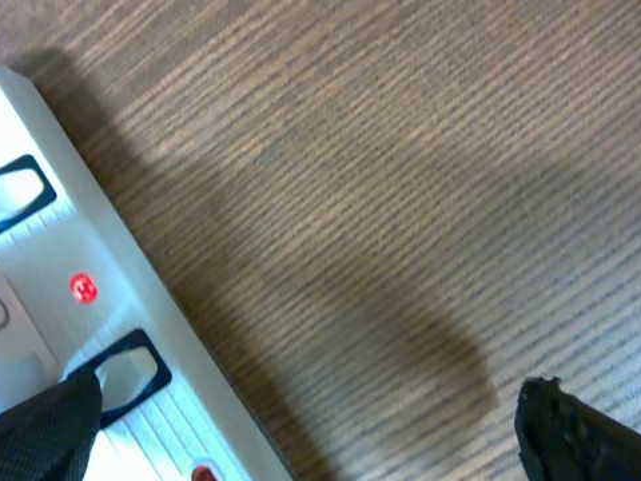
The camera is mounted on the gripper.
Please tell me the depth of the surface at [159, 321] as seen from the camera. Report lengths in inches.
~4.1 in.
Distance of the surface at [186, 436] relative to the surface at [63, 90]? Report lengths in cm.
~10.6 cm.
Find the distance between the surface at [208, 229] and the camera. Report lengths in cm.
~12.0 cm.
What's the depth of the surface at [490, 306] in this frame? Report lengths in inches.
~4.3 in.
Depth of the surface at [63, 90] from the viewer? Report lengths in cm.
~12.8 cm.
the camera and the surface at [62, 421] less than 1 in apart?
Nope.
